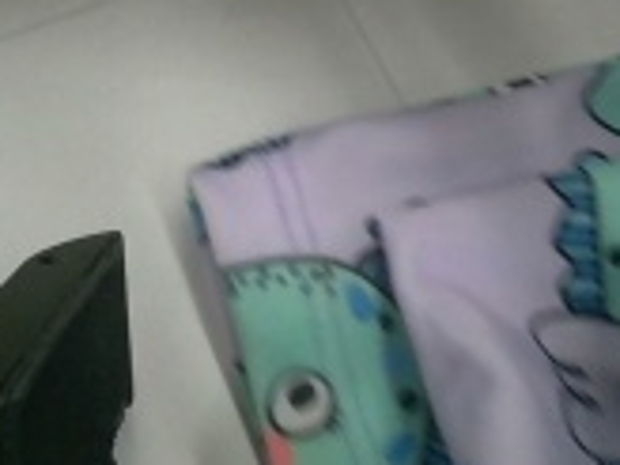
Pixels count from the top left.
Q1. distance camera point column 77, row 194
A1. 13.5 cm

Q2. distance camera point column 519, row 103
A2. 13.5 cm

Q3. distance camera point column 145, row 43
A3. 14.7 cm

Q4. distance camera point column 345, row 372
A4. 11.5 cm

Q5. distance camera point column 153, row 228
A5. 13.2 cm

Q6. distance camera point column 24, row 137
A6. 14.0 cm

